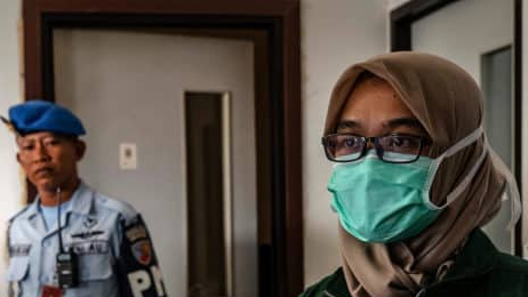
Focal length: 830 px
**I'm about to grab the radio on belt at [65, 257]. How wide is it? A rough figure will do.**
5 centimetres.

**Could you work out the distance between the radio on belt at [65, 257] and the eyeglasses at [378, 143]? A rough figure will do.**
95 centimetres.

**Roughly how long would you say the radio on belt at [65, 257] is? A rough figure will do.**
23 centimetres.

